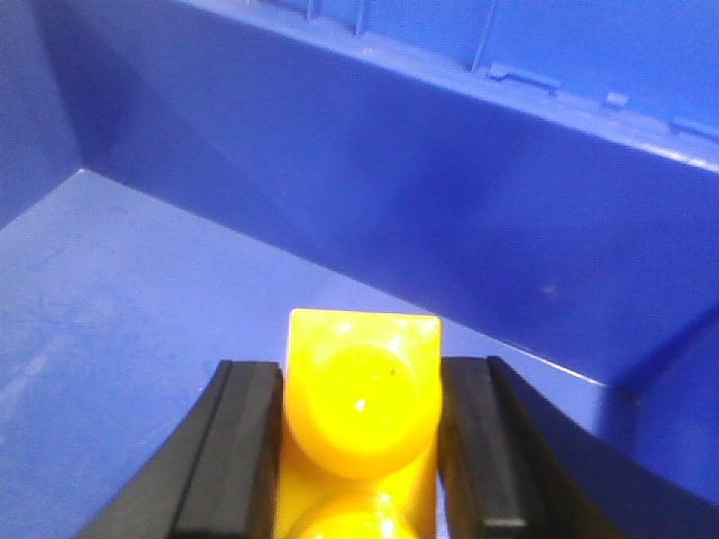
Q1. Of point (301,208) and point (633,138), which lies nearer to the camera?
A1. point (633,138)

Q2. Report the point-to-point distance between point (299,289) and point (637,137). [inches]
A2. roughly 8.9 inches

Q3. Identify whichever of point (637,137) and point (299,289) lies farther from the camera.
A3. point (299,289)

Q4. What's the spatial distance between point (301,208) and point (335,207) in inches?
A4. roughly 1.0 inches

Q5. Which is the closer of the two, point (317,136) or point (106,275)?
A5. point (317,136)

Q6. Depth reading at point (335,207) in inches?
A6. roughly 14.1 inches

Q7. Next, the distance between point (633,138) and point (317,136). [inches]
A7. roughly 6.6 inches

